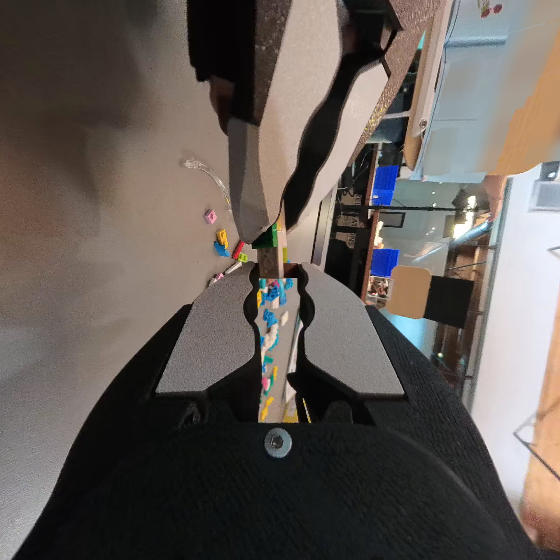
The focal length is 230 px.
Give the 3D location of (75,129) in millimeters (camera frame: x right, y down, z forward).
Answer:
(-85, -63, 98)

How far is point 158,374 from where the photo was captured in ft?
0.218

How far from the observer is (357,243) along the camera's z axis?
1.700 meters

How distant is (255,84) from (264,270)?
7.5 centimetres

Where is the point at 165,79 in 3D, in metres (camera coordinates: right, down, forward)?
(-0.064, -0.113, 0.132)

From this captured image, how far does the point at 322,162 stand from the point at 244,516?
0.119m

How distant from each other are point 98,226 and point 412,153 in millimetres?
484

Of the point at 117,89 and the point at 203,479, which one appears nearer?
the point at 203,479

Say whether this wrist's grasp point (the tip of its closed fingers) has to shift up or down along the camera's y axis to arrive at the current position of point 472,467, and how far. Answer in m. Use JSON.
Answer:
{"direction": "down", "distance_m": 0.049}

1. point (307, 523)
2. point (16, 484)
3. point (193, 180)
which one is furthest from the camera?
point (193, 180)

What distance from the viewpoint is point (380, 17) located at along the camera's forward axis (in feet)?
0.284

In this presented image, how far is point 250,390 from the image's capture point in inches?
3.00

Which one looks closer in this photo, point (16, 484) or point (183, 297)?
point (16, 484)

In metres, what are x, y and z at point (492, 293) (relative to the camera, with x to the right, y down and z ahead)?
(2.874, 0.180, 3.178)

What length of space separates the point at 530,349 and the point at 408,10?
173.28 inches

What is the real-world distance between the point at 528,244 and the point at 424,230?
1.191 m

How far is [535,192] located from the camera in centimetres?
300.0

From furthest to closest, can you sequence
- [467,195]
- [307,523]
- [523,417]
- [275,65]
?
[523,417]
[467,195]
[275,65]
[307,523]

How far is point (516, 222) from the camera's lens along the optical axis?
3.095 meters

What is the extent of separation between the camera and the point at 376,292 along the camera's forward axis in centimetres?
177.8

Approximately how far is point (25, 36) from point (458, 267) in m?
4.546

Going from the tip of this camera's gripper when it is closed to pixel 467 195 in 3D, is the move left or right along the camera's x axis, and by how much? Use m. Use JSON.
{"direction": "right", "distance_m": 1.185}

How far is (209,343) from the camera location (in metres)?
0.076

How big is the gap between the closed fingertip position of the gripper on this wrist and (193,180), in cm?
8.7

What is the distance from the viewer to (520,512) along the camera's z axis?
2.961m

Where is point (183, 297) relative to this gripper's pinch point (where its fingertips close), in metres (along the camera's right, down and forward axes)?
(-0.071, 0.023, 0.027)
